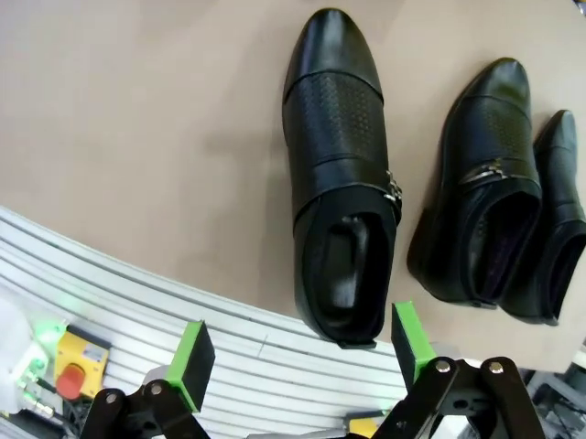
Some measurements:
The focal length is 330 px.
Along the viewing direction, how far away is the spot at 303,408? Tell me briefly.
51.3 centimetres from the camera.

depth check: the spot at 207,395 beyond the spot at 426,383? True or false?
True

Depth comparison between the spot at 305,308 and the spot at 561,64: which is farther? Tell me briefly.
That would be the spot at 561,64.

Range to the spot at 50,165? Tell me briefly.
Roughly 24.1 centimetres from the viewpoint.

